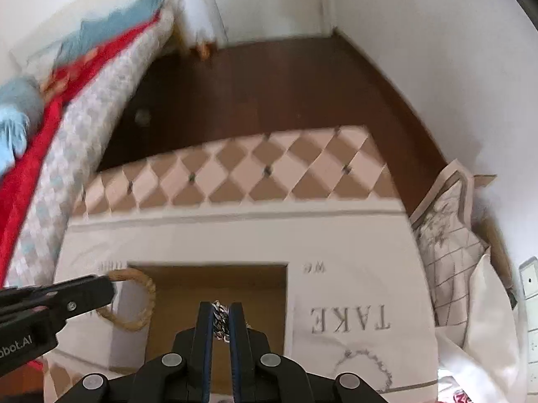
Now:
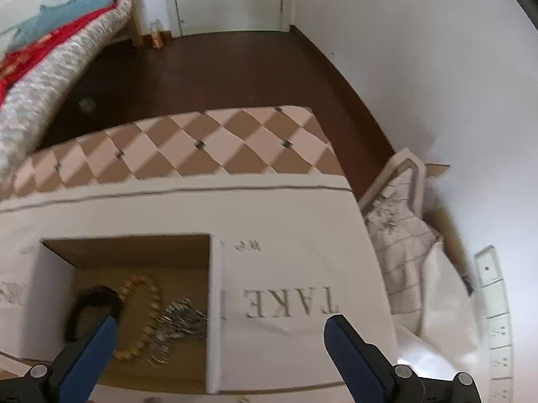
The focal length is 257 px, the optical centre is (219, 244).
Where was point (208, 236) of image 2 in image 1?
[285, 266]
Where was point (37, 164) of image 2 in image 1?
[107, 183]
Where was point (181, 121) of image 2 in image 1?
[248, 145]
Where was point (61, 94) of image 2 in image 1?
[119, 111]
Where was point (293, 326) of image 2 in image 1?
[351, 340]
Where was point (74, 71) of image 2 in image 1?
[128, 87]
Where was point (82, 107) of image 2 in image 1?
[136, 120]
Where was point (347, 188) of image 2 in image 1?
[401, 211]
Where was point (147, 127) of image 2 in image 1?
[216, 151]
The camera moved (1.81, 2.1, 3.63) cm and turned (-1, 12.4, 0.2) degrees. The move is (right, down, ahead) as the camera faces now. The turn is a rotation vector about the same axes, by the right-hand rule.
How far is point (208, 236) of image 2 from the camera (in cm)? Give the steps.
Same point in image 1: (285, 266)
Lens distortion: small
Corrected for the turn = (285, 266) rotated by (1, -12.4, -0.2) degrees = (228, 261)
Parallax in y = 261 - 236 = 25 px
Pixels from centre = 261 - 244 = 17 px
Depth = (focal length · move down - pixels from centre · move ahead) / parallax = (257 · 2.1 - 17 · 3.63) / 25 = (539.7 - 61.71) / 25 = 477.99 / 25 = 19.1 cm
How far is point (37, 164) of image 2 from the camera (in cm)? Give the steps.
Same point in image 1: (107, 183)
Lens distortion: too large to triangulate
Depth by eye ≈ 35.8 cm
